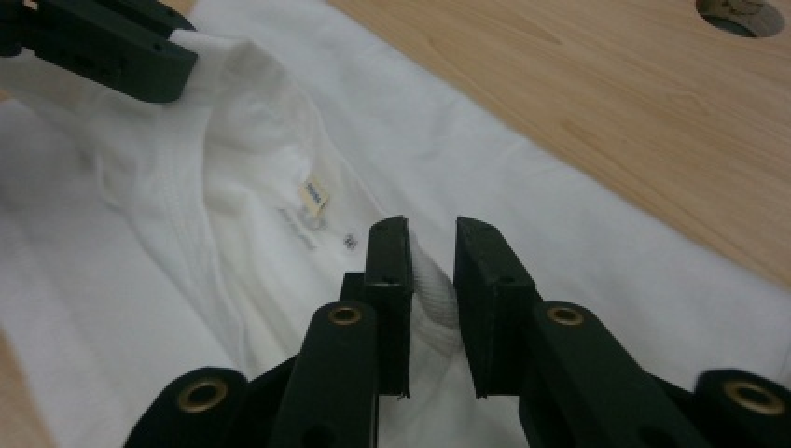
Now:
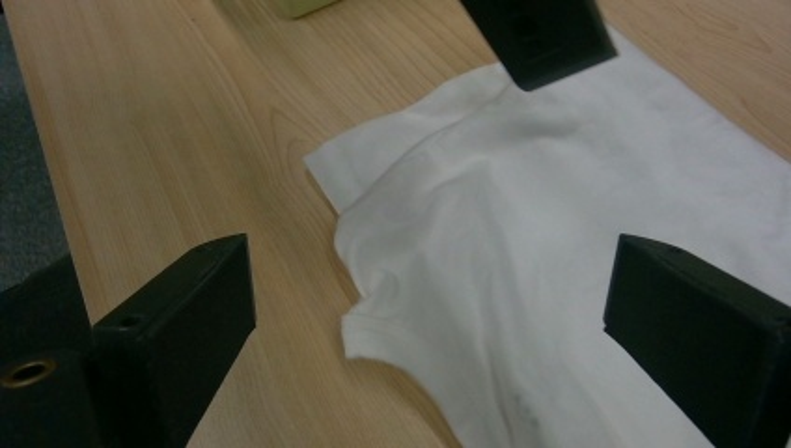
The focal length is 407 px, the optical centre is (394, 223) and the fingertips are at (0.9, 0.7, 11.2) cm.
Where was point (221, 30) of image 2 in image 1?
out of view
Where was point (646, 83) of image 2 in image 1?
[312, 22]
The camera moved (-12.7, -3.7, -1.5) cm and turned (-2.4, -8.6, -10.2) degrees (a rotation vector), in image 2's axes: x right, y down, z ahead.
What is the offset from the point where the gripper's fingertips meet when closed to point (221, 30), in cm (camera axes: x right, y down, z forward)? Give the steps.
Same point in image 1: out of view, so can't triangulate
Depth ≈ 28.5 cm
Right of the camera ≈ -12.3 cm
Down from the camera ≈ -13.6 cm
Offset = (right, down, depth) - fingertips = (-12.3, -13.6, 28.5) - (0.9, 0.7, 11.2) = (-13.2, -14.3, 17.3) cm
Between the fingers? no
